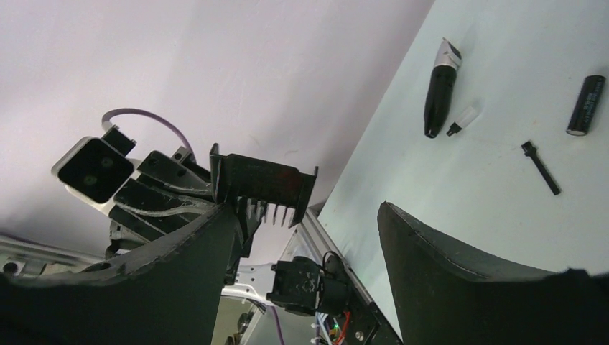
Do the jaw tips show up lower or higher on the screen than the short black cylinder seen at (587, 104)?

Lower

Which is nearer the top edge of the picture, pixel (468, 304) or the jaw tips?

The jaw tips

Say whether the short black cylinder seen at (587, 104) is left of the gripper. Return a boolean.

False

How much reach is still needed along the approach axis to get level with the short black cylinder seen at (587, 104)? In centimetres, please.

Approximately 19 cm

